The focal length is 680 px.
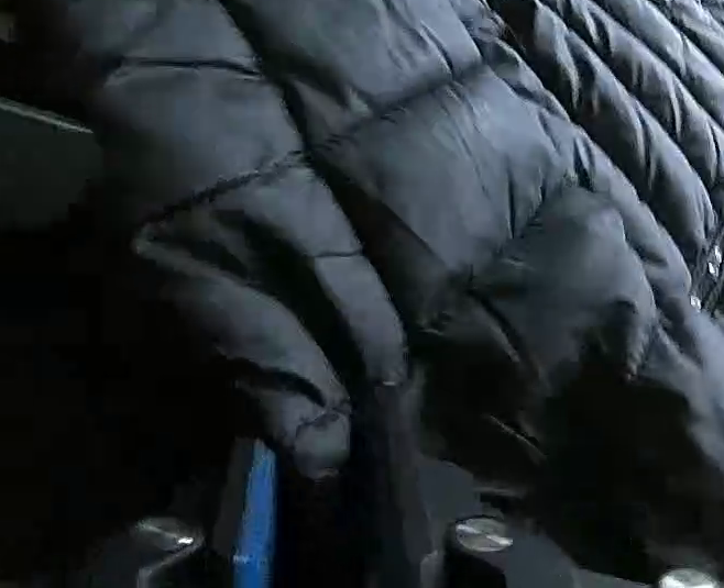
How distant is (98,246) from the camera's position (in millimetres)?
136

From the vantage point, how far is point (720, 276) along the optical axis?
23.3 centimetres

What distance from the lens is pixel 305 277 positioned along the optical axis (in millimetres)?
134

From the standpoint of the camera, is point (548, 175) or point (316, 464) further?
point (548, 175)

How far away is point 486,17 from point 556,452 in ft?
0.513

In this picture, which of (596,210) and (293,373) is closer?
(293,373)

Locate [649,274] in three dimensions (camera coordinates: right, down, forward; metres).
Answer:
(0.087, -0.004, 0.191)

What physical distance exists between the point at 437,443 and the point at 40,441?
0.312ft

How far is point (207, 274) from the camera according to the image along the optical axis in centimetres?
12.9

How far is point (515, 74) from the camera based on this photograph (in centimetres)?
21.5

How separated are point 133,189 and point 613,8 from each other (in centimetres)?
23.9

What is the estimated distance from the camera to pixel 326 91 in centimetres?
15.6

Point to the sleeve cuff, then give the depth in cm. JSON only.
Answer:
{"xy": [305, 422], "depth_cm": 12.1}

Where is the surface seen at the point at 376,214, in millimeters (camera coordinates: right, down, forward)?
(3, -17, 148)

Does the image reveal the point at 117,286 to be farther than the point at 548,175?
No

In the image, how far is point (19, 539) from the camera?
0.138 m

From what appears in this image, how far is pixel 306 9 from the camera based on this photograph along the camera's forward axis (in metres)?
0.162

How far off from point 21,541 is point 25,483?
15 millimetres
